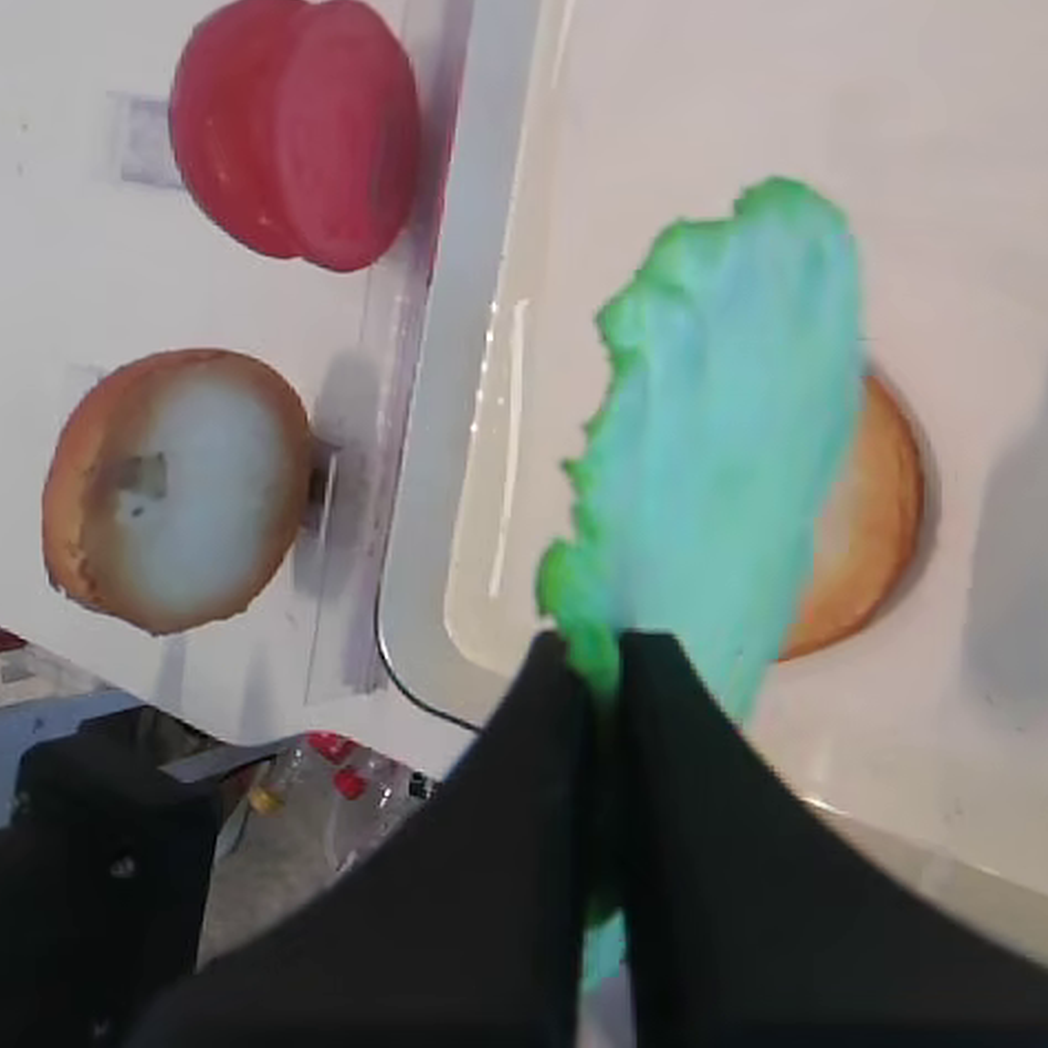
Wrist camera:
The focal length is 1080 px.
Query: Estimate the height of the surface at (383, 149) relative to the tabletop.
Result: Its height is 3.0 cm.
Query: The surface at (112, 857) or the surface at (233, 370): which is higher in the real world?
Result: The surface at (233, 370) is higher.
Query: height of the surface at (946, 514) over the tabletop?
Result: Its height is 0.0 cm.
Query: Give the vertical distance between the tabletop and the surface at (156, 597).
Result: Its height is 7.1 cm.
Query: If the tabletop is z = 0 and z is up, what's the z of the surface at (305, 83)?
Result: It's 6.7 cm up.
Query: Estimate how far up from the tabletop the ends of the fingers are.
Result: I'd estimate 19.5 cm.
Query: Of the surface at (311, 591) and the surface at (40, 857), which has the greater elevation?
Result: It's the surface at (40, 857).
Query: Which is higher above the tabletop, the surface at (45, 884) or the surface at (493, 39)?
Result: It's the surface at (45, 884).
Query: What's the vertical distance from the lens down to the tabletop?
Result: The camera is at 30.0 cm.
